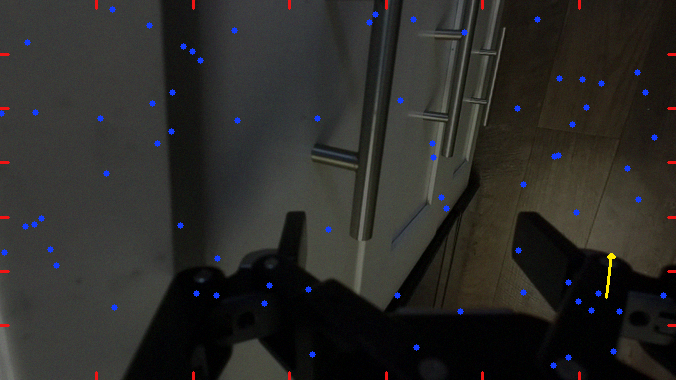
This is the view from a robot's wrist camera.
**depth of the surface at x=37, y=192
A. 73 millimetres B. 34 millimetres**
A

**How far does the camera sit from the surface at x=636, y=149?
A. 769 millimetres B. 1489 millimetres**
A

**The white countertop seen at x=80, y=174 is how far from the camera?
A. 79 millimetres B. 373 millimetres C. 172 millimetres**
A

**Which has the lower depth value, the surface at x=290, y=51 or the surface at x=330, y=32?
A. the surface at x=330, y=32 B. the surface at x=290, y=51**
B

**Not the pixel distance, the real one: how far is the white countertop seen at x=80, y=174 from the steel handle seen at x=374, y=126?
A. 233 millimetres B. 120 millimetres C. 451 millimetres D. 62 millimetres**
B

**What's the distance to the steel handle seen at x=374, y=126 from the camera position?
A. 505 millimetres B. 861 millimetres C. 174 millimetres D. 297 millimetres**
C

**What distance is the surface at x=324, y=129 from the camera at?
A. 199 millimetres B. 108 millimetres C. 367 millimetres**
A

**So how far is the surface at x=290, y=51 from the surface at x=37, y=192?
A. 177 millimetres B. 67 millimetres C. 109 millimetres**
C

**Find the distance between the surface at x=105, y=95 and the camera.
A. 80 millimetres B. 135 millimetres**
A

